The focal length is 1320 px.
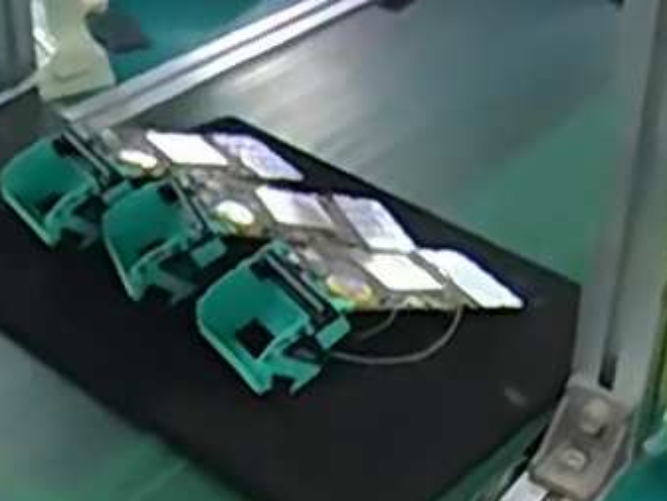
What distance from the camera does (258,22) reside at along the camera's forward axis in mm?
1246

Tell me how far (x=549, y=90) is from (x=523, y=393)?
0.65 meters

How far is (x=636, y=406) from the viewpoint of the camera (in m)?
0.64

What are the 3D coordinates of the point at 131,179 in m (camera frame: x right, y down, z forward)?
(-0.117, -0.042, 0.786)

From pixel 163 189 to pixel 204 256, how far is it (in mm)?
68

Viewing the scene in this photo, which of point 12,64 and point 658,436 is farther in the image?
point 12,64

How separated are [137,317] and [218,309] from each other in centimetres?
4.3

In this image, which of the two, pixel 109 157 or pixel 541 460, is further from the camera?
pixel 109 157

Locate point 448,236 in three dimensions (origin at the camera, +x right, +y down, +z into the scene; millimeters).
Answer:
(72, -9, 821)

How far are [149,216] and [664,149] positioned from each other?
328mm

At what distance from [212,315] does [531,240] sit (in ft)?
1.67

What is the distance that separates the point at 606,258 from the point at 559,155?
47.5cm

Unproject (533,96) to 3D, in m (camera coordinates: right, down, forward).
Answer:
(0.198, -0.153, 1.291)

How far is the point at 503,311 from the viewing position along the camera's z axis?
74.3 cm

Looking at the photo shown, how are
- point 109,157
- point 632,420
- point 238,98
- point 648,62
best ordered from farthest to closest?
point 238,98 > point 109,157 > point 632,420 > point 648,62

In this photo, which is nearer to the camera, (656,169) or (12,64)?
(656,169)

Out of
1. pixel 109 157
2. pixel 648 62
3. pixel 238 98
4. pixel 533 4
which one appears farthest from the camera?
pixel 238 98

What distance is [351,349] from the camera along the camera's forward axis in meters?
0.68

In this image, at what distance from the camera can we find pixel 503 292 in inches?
29.67

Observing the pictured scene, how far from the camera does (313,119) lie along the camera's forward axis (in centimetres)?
137.9

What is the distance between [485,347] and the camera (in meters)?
0.72

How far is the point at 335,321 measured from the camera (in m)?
0.67

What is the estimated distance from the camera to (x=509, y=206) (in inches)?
45.86
